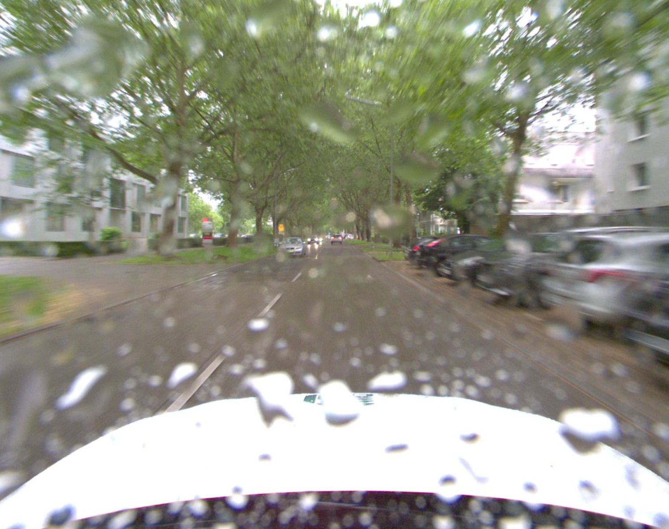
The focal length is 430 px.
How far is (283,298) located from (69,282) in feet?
24.4

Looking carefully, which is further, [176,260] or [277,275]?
[176,260]

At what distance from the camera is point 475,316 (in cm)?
773

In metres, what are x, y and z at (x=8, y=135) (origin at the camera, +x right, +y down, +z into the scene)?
(-19.42, -7.59, 24.71)

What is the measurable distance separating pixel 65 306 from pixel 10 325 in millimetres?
1823

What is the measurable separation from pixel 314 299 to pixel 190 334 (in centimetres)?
372

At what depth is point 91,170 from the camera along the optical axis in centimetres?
2745

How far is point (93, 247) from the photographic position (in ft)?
81.6

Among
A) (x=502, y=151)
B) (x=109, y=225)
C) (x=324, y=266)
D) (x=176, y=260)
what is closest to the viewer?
(x=324, y=266)

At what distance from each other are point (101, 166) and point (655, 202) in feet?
105

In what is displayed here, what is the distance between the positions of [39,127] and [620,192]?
27.8m

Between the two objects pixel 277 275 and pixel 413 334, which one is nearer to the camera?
pixel 413 334

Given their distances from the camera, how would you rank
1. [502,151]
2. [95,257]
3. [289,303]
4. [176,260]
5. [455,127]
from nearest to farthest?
[289,303], [455,127], [176,260], [95,257], [502,151]

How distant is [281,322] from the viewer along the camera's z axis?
7523 millimetres

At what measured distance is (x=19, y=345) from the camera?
6.69 metres

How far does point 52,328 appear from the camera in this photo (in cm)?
774

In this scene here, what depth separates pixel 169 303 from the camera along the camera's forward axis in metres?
10.5

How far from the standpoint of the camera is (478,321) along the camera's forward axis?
7.24m

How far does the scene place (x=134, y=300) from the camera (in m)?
10.9

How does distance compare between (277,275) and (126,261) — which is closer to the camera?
(277,275)

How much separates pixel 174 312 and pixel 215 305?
0.91m

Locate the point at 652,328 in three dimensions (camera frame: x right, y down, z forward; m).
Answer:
(2.94, 0.58, 4.03)

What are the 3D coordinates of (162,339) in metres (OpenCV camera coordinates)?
(-2.64, 1.12, 6.62)
